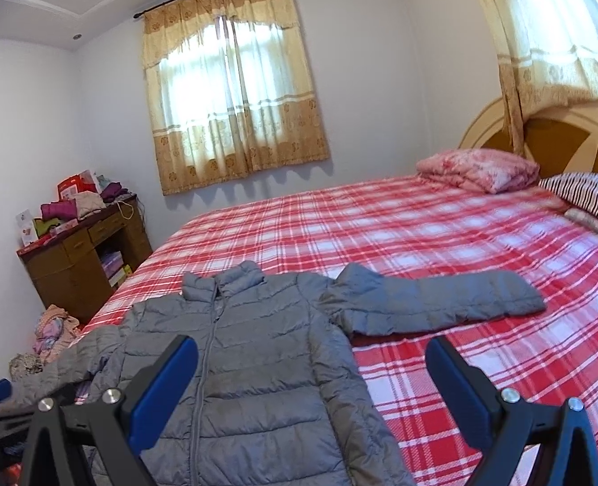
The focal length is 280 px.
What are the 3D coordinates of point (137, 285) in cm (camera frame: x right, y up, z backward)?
(-50.8, -12.5, -74.5)

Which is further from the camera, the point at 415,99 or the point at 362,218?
the point at 415,99

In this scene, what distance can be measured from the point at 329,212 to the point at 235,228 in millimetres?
384

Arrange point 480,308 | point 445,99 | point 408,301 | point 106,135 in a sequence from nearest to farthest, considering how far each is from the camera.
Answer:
point 480,308 → point 408,301 → point 445,99 → point 106,135

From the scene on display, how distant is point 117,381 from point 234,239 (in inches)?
26.61

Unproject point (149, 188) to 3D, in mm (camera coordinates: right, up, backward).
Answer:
(-1356, 504, -2189)

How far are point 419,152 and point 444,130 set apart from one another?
1.231ft

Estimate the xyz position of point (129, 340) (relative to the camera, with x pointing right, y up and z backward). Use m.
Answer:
(-0.330, -0.183, -0.430)

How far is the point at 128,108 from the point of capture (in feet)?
6.257

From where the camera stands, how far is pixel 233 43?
5.741 ft

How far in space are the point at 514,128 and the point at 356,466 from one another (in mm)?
1480

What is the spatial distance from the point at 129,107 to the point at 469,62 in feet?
8.792

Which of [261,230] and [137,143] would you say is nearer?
[261,230]

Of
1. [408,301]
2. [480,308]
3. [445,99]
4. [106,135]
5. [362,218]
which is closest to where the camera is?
[480,308]

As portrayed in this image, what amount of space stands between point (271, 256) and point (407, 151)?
1915mm

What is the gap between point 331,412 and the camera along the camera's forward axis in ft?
0.835

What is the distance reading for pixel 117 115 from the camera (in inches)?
75.33

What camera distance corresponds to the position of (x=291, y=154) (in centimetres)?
212.8

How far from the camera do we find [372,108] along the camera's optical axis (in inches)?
79.53

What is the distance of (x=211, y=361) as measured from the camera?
371mm

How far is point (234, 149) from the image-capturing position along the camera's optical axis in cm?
208.7

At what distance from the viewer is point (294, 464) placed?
0.205m

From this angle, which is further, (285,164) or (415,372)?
(285,164)
